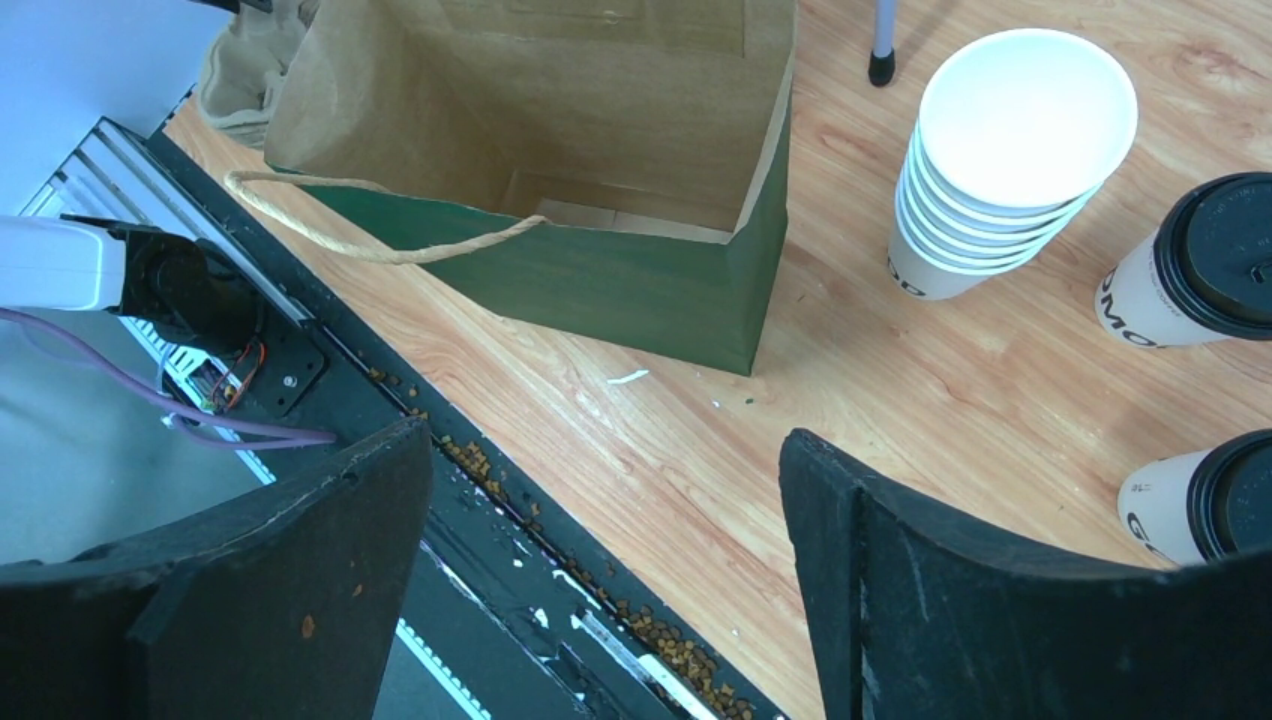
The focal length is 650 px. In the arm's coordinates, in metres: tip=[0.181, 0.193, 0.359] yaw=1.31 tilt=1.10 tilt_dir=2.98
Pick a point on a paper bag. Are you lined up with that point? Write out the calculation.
Paper bag: at (590, 113)
Going straight down, the gripper lands at: (714, 476)
Offset right in the picture: about -0.054 m
Offset up in the picture: about 0.208 m
Picture right, in the arm's axes = (cos(yaw), sin(yaw)) = (cos(1.31), sin(1.31)) = (0.258, 0.966)
Picture up, in the arm's axes = (-sin(yaw), cos(yaw)) = (-0.966, 0.258)
Move = offset right * picture right + offset up * picture up = -0.054 * (0.258, 0.966) + 0.208 * (-0.966, 0.258) = (-0.215, 0.002) m
Target = tip + move = (0.181, 0.193) + (-0.215, 0.002) = (-0.034, 0.195) m
Length of the move = sqrt((-0.215)^2 + 0.002^2) = 0.215 m
Lined up (within 0.02 m)? 0.215 >= 0.02, so no
